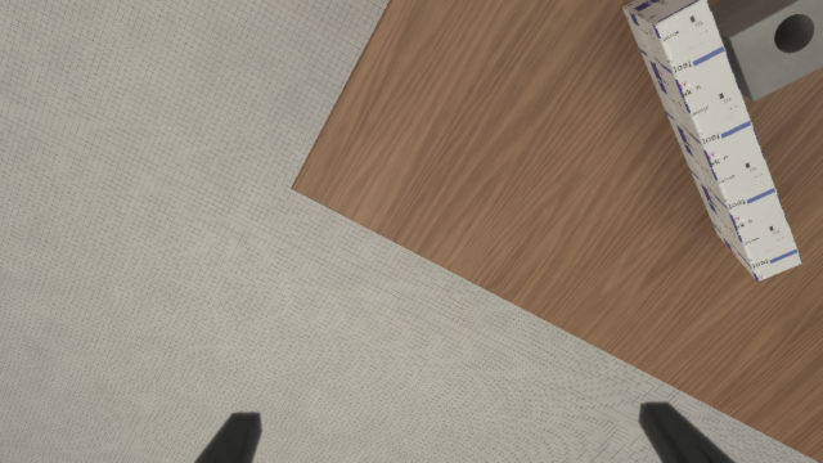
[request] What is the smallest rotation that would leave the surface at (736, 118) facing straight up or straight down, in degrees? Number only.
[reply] 0
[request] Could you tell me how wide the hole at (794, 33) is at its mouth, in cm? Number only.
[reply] 2.5
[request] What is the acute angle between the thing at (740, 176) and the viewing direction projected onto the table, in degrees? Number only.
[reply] 34
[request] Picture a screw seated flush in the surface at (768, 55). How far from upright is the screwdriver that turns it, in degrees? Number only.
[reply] 0
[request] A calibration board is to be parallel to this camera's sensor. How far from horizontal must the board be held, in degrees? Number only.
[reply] 27
